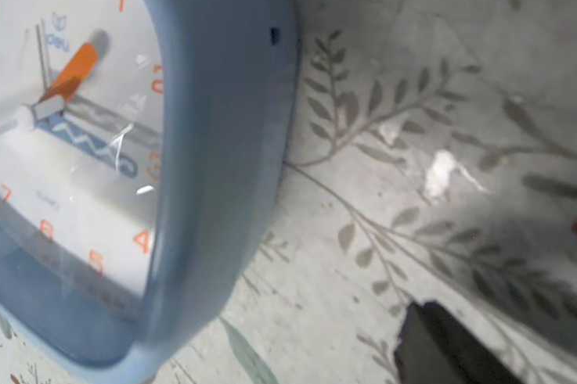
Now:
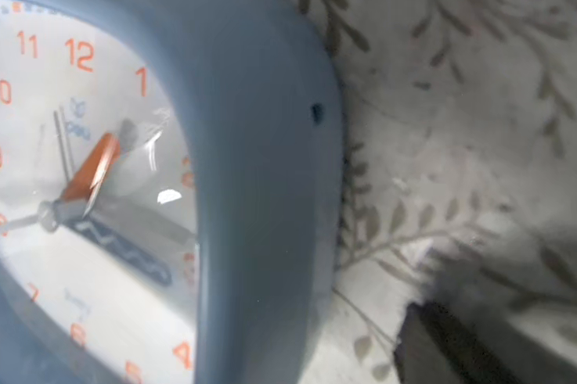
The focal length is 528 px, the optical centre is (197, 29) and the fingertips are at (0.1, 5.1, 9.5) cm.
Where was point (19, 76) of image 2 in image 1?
out of view
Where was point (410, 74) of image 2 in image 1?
out of view
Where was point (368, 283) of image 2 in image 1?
[349, 170]
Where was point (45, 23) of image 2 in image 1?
out of view
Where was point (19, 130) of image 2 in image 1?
[1, 43]
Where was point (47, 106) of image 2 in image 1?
[29, 20]
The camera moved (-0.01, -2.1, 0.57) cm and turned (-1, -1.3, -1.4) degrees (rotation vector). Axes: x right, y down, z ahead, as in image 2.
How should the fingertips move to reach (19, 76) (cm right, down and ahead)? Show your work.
Match in image 1: out of view, so can't triangulate
Depth by eye ≈ 11.8 cm
Right of the camera = (x - centre x) · depth / focal length = (19 - 197) · 11.8 / 528 = -4.0 cm
Down from the camera = (y - centre y) · depth / focal length = (76 - 29) · 11.8 / 528 = 1.1 cm
From the fingertips = (right, down, depth) - fingertips = (-4.0, 1.1, 11.8) - (0.1, 5.1, 9.5) = (-4.1, -4.0, 2.3) cm
Between the fingers? no
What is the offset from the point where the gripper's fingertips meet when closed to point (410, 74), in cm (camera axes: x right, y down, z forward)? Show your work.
Match in image 1: out of view, so can't triangulate
Depth by eye ≈ 9.0 cm
Right of the camera = (x - centre x) · depth / focal length = (410 - 197) · 9.0 / 528 = 3.6 cm
Down from the camera = (y - centre y) · depth / focal length = (74 - 29) · 9.0 / 528 = 0.8 cm
From the fingertips = (right, down, depth) - fingertips = (3.6, 0.8, 9.0) - (0.1, 5.1, 9.5) = (3.5, -4.3, -0.5) cm
Between the fingers? no
